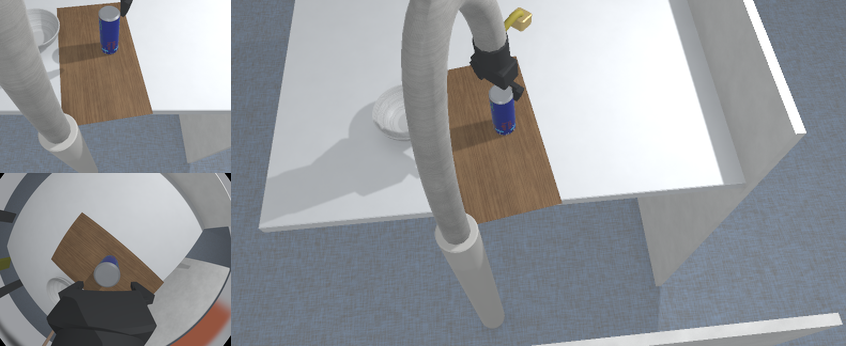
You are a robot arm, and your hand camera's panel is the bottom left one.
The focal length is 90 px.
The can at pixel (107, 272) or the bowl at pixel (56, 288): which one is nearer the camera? the can
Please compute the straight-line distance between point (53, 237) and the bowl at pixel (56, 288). approximately 0.211 m
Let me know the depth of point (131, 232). approximately 0.282 m
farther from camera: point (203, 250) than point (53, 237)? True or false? true
